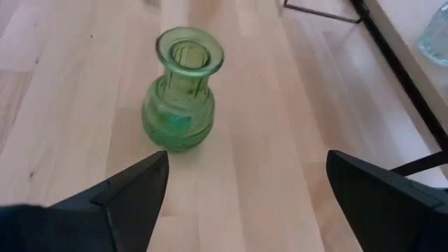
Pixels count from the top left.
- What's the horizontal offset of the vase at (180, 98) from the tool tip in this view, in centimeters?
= 4.7 left
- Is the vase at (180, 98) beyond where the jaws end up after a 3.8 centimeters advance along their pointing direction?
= Yes
